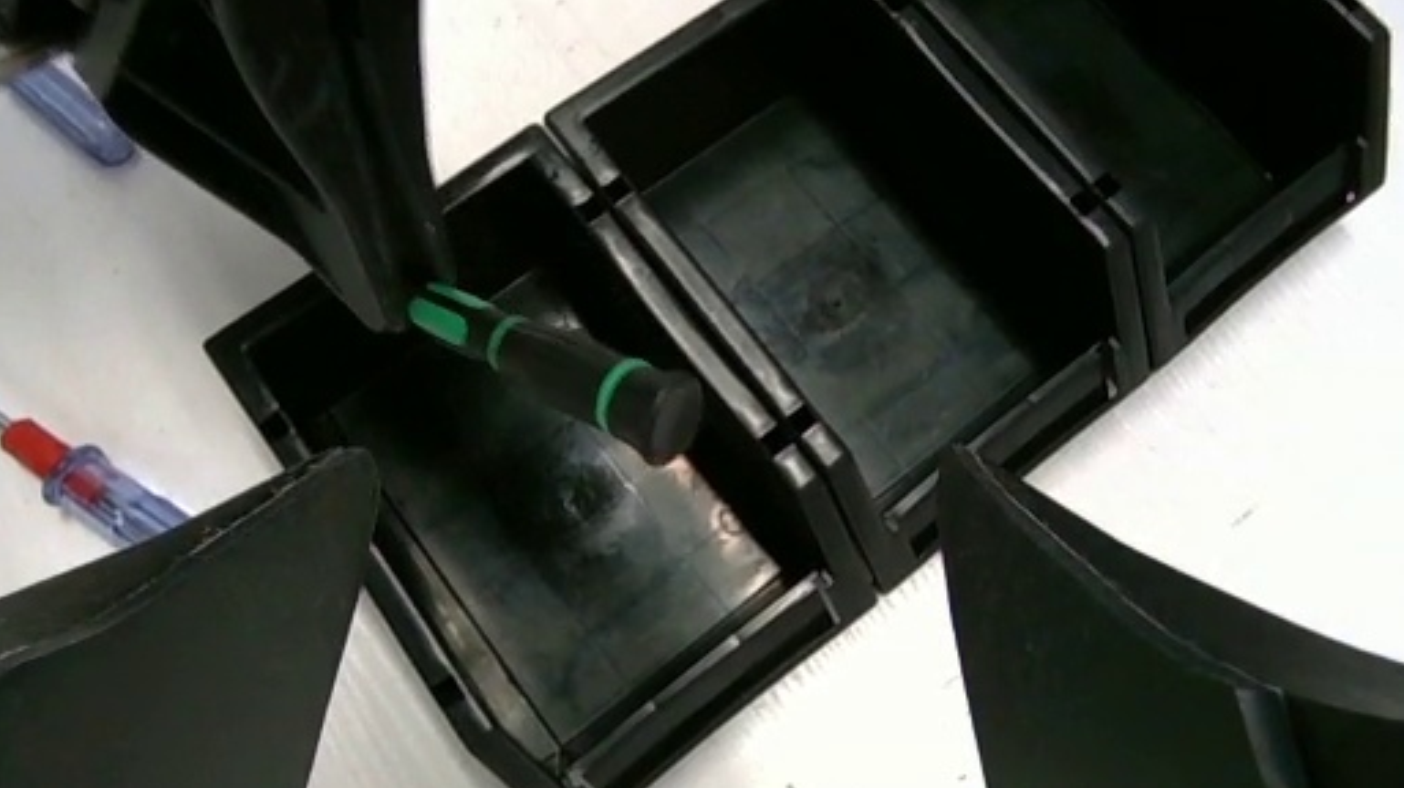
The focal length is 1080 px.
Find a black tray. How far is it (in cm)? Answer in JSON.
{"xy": [1200, 72], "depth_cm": 41.6}
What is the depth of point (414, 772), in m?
0.35
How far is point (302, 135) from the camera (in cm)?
20.6
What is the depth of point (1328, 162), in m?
0.37
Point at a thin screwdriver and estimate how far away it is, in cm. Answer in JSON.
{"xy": [80, 480], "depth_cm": 35.6}
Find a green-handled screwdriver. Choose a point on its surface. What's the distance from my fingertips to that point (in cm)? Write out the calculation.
Where the fingertips would meet: pixel (653, 480), depth ≈ 14.9 cm
Green-handled screwdriver: pixel (647, 406), depth ≈ 20.7 cm
Forward = object depth − fingertip depth = 20.7 − 14.9 = 5.8 cm
Right of the fingertips ≈ -0.4 cm
Down from the fingertips ≈ -0.8 cm
Straight-line distance = √(forward² + right² + down²) = √(5.8² + (-0.4)² + (-0.8)²) = 5.9 cm
